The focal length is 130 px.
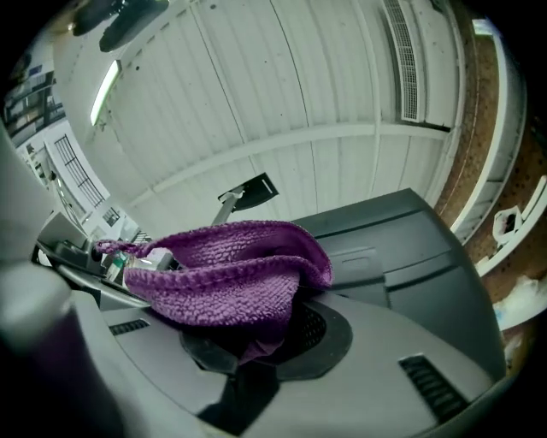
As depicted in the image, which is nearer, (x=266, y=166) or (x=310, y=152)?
(x=310, y=152)

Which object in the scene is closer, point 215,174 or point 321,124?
point 321,124

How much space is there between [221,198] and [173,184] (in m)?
1.77

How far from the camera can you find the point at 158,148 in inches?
54.80

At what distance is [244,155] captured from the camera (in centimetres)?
127.2

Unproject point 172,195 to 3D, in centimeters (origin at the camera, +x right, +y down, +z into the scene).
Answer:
(-172.8, -38.7, 193.6)

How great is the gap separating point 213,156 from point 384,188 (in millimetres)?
2308

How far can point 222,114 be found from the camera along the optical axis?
1.12m

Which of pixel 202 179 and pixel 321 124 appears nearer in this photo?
pixel 321 124

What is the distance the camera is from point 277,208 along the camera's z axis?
1.96m

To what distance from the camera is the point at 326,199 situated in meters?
1.73

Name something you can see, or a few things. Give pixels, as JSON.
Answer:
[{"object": "cloth", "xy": [222, 273]}]

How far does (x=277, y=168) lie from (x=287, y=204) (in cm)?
57.4

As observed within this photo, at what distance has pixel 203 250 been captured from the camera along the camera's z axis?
0.200ft

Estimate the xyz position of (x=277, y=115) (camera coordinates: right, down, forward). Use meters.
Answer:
(0.069, -1.031, 1.099)

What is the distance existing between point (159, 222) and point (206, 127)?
8.660 feet

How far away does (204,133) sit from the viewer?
1273 mm

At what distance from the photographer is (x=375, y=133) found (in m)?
0.89
